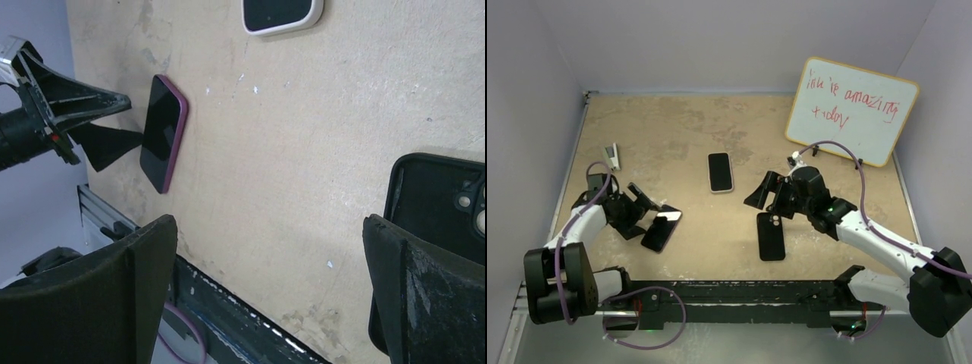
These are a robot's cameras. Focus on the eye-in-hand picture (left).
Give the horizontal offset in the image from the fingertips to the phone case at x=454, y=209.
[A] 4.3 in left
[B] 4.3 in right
B
